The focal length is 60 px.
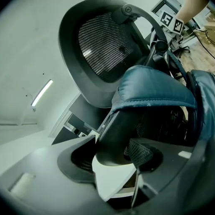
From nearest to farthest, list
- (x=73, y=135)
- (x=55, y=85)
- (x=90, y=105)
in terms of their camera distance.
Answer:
(x=90, y=105), (x=73, y=135), (x=55, y=85)

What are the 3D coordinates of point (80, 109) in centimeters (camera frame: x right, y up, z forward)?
(-21.0, -1.2, 48.1)

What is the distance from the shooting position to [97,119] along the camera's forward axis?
0.48m

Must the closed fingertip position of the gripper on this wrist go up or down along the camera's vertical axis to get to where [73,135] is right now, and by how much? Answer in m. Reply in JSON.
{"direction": "down", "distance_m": 0.335}

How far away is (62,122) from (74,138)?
284.8 centimetres

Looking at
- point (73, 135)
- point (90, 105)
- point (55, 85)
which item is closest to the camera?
point (90, 105)

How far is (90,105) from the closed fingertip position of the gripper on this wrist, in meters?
0.42

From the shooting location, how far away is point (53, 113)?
2.71m

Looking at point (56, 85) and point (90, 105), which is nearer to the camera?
point (90, 105)

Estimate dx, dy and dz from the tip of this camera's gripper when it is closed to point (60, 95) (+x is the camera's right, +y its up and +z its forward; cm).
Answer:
(-238.8, 64.2, 265.0)

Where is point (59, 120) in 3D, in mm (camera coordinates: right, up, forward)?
(-2410, -645, 2743)

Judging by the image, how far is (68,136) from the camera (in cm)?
76.7

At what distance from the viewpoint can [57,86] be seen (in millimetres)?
2541

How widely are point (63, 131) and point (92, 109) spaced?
0.63 m

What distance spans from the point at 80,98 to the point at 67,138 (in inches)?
25.96

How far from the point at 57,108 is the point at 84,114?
3.30 m

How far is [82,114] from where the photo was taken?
475 millimetres

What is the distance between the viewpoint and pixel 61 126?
2910 mm

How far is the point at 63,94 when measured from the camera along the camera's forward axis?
9.245 feet

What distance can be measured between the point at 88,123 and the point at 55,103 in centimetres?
334.3

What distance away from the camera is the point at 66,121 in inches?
119.11

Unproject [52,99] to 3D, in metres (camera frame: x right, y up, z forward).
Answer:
(-2.727, 0.395, 2.602)

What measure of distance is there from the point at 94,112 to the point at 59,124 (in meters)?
3.37

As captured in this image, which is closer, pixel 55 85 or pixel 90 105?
pixel 90 105

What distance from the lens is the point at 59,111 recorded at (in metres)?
2.80
